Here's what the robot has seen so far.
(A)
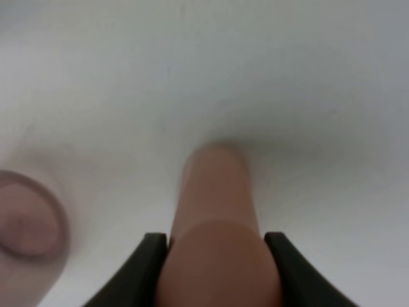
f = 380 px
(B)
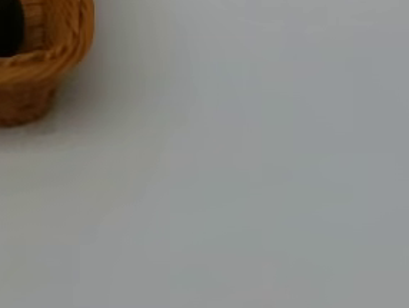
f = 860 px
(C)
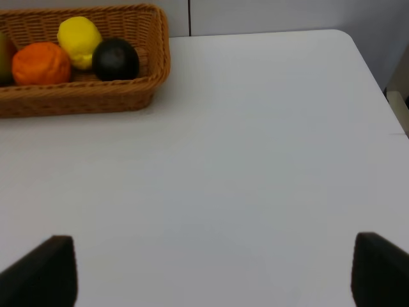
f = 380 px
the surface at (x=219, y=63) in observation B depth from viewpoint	0.582m
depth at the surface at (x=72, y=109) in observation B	0.546m
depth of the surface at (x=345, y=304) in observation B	0.440m
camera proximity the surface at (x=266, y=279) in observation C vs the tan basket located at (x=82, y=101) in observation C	The surface at (x=266, y=279) in observation C
